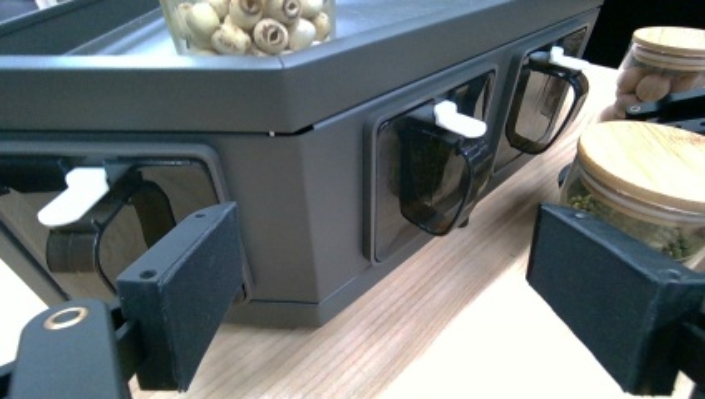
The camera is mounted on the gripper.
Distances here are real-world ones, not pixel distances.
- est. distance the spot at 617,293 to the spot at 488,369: 140 mm
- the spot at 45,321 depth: 61 mm
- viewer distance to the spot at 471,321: 215 mm
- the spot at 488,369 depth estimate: 195 mm
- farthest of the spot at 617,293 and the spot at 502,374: the spot at 502,374
